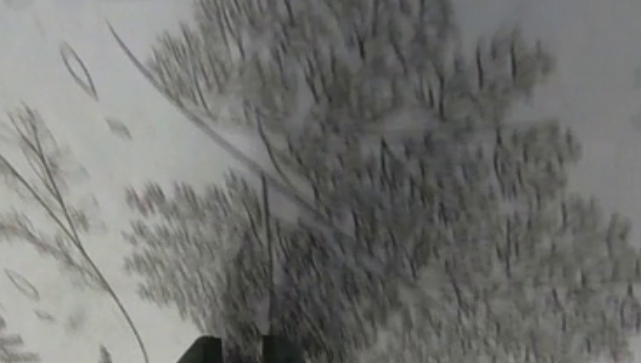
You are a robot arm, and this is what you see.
Measured from the camera, the surface at [414, 308] is 13.2 centimetres away.
The z-distance from the camera to the surface at [234, 231] is 13.3 centimetres.
The depth of the surface at [406, 47] is 10.7 centimetres.
The surface at [103, 163] appears at a camera distance of 13.2 centimetres.
The z-distance from the camera to the surface at [545, 323] is 12.7 centimetres.
From the lens, the surface at [75, 75] is about 12.3 centimetres away.
